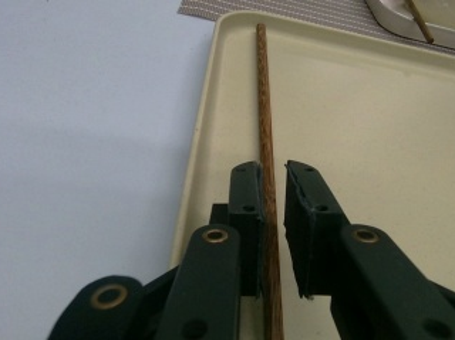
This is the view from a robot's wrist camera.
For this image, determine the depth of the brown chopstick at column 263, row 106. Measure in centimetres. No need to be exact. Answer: About 16 cm.
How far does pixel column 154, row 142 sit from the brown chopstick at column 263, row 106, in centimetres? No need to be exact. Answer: About 6 cm.
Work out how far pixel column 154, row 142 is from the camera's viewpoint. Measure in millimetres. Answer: About 142 mm.
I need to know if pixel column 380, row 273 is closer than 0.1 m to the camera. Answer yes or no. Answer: Yes.
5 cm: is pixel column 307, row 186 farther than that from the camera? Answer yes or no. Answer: Yes.
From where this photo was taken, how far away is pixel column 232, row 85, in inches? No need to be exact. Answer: About 7 in.
